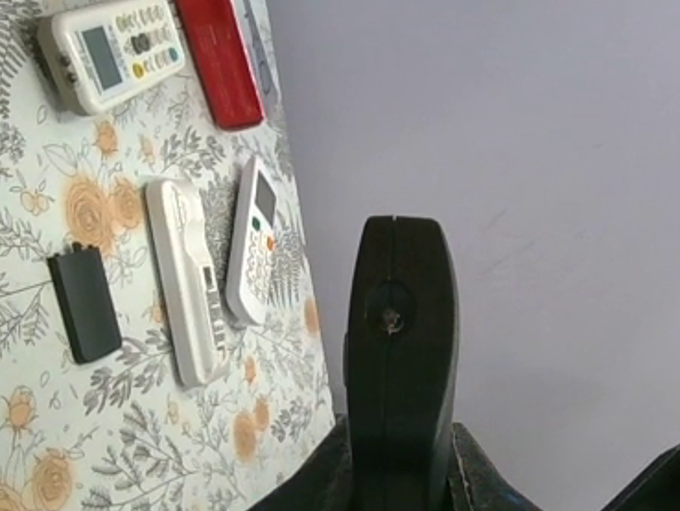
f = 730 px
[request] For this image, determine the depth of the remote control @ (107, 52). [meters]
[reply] Maybe 0.380 meters.
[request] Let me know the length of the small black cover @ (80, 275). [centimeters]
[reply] That's around 5.7 centimeters.
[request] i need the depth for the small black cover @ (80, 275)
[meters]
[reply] Depth: 0.366 meters.
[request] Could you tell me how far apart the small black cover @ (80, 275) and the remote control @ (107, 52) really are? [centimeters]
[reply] Roughly 12.1 centimeters in a straight line.
